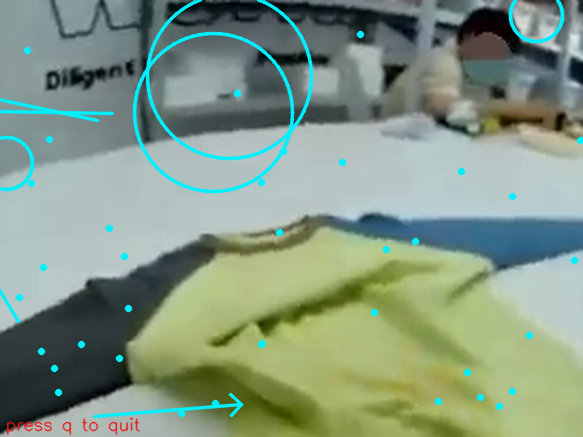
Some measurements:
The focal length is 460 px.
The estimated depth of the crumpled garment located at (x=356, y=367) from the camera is 28 cm.
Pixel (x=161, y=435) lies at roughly 23 cm from the camera.
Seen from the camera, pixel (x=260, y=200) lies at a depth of 61 cm.
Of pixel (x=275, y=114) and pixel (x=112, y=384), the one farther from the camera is pixel (x=275, y=114).
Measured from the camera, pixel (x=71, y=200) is 66 cm away.
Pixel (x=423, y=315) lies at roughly 31 cm from the camera.
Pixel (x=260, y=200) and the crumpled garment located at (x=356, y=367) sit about 36 cm from each other.
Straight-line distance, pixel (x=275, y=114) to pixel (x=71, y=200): 225 cm.
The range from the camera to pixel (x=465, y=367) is 25 cm.
